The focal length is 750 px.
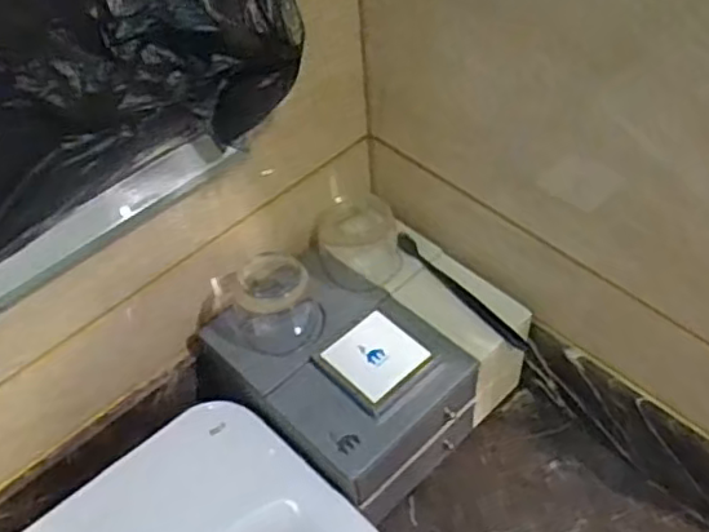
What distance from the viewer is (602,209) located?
627 mm

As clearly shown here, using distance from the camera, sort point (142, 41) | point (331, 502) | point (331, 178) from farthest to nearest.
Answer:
point (331, 178) > point (331, 502) > point (142, 41)

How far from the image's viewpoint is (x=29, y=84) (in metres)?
0.489

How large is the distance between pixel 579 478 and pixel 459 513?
0.130 metres

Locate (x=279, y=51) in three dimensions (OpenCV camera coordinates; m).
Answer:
(-0.053, -0.152, 0.531)

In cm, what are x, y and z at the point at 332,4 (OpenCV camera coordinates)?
(-2.0, -23.9, 68.7)

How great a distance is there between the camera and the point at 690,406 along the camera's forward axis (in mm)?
679

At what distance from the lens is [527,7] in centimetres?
54.9

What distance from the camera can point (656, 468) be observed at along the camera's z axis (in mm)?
750

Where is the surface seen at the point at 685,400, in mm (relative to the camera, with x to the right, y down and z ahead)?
(299, 122, 679)

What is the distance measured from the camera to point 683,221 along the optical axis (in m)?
0.571

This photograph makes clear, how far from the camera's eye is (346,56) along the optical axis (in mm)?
735

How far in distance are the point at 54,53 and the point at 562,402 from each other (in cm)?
60.0

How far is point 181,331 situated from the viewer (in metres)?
0.770

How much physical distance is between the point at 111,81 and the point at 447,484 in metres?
0.516

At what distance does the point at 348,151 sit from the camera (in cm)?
81.5

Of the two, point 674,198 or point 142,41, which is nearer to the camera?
point 142,41

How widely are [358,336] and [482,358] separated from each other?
4.77 inches

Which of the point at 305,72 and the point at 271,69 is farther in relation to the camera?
the point at 305,72

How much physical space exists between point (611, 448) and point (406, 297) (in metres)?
0.267

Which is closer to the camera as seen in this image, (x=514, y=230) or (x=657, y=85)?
(x=657, y=85)

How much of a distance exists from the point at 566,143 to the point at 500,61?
8.5cm

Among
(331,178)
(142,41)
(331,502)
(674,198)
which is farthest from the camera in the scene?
(331,178)
